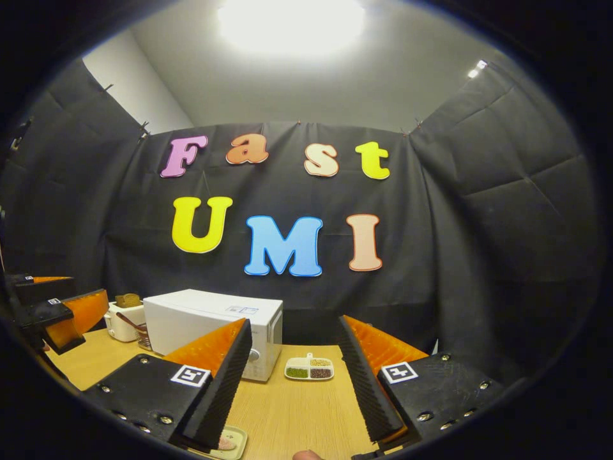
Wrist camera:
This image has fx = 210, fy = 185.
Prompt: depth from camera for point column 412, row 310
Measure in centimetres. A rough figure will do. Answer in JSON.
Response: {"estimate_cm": 79}

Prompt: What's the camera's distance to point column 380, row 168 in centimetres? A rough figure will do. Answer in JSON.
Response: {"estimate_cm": 98}

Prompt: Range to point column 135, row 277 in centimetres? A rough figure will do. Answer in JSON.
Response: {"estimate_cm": 76}

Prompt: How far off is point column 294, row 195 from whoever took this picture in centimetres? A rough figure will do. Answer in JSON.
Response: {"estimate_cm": 93}

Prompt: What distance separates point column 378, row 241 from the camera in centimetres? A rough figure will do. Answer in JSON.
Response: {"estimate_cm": 89}

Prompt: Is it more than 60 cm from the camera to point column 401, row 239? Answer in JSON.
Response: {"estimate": true}

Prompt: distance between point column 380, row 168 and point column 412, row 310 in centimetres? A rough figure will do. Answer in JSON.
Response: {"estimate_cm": 81}

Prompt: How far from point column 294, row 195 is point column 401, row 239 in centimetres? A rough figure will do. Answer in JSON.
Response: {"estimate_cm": 55}

